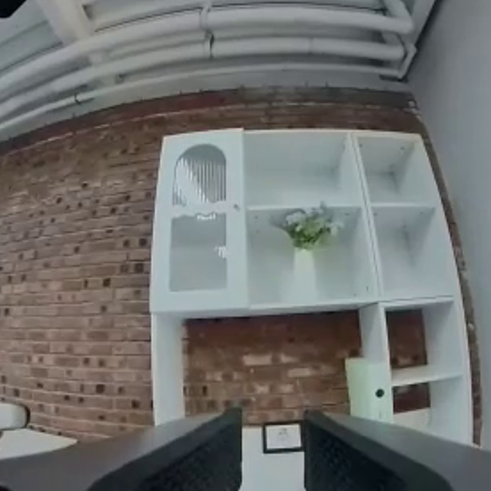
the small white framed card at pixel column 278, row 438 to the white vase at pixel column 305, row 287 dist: 574 mm
